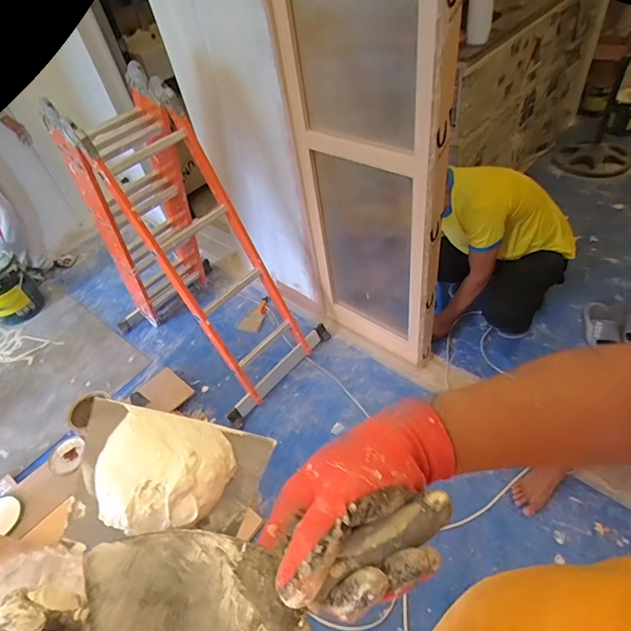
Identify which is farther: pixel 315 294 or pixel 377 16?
pixel 315 294

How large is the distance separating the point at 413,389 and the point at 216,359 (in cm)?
83.7

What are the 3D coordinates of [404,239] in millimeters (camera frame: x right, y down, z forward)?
(319, -273, 1540)

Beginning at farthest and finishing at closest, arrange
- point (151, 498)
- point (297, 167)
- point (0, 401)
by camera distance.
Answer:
point (0, 401), point (297, 167), point (151, 498)

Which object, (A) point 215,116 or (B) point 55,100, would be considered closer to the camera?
(A) point 215,116

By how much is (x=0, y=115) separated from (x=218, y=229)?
1.118 meters

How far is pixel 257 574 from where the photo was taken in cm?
25.9

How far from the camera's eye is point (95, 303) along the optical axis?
87.23 inches

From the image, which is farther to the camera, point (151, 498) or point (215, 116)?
point (215, 116)

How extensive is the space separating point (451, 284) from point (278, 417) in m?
0.910

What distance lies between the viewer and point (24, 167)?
7.135ft

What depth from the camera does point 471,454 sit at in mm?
332

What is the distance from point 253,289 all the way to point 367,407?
2.738 ft

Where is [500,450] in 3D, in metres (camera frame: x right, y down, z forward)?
(0.145, 0.105, 0.336)

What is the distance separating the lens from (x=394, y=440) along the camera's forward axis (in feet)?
0.983

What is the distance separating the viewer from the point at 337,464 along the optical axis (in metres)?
0.276

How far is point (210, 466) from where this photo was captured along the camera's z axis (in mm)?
313

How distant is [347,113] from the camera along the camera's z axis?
4.664ft

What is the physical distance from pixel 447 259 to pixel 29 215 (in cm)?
211.2

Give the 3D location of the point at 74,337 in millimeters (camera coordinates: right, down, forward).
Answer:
(-1164, 108, 2066)

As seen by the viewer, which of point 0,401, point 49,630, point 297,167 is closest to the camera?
point 49,630

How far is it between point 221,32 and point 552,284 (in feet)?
5.158

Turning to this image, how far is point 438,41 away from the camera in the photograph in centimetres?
80.6
